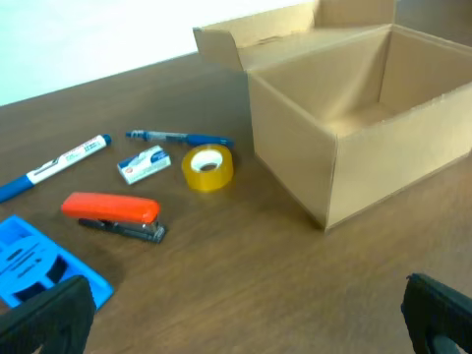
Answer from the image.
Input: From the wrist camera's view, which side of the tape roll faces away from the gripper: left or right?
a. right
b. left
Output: b
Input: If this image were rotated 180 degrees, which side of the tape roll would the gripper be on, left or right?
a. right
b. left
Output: b
